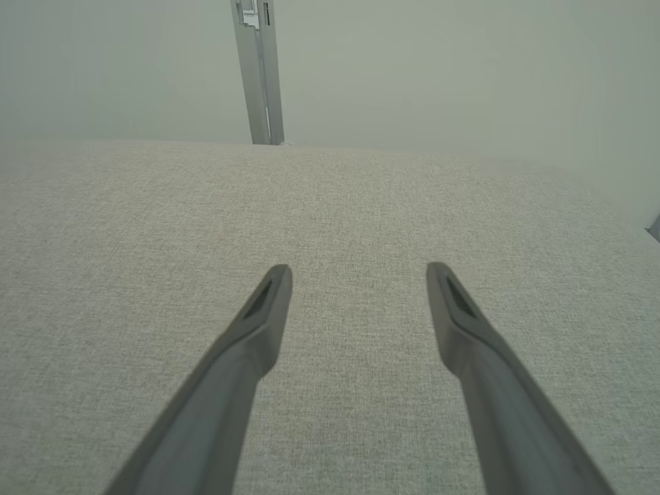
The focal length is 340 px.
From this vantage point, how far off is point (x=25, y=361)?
Around 195 millimetres.
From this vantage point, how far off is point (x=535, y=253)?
Around 276 millimetres.
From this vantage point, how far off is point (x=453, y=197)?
Around 339 millimetres.
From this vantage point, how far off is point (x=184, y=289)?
Around 235 millimetres.
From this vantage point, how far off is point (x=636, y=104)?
Around 641 millimetres.
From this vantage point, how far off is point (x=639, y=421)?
Around 174 millimetres.
